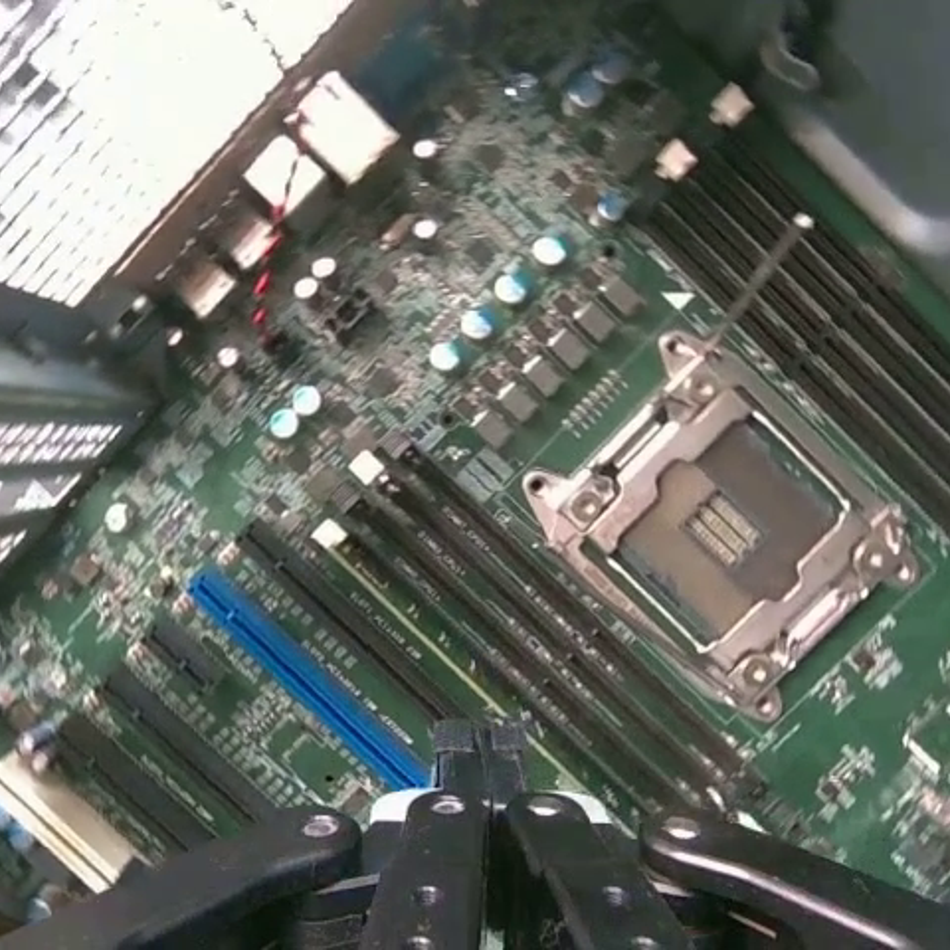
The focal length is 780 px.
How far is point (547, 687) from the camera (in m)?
0.227
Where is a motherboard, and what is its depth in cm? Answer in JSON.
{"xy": [610, 450], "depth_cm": 22.0}
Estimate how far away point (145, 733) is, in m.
0.226
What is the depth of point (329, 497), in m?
0.223
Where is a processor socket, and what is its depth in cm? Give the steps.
Pixel: (715, 523)
Endpoints: (622, 427), (830, 632)
Span in the image = sqrt((830 - 622)**2 + (632 - 427)**2) = 292 px
Physical span ~ 8.5 cm
Distance from the camera = focal length * physical span / span in the image = 780 * 8.5 / 292 = 22.7 cm
